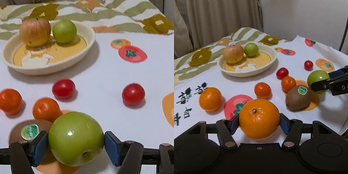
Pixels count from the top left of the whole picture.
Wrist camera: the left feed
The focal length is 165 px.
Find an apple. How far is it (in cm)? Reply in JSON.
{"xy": [76, 141], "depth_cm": 12.0}
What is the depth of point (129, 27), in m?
0.70
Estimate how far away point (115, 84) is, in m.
0.26
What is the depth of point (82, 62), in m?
0.31
